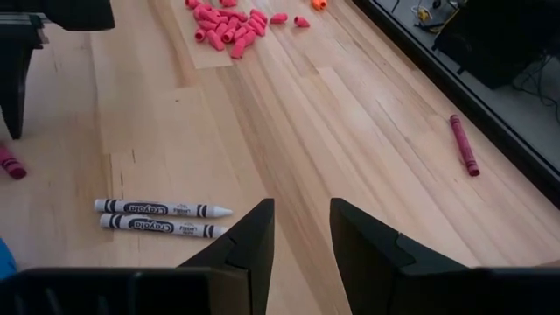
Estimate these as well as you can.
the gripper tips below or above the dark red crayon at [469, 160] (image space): below
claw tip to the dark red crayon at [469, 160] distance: 26.0 cm
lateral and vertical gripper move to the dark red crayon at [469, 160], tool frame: right: 18.5 cm, down: 4.8 cm
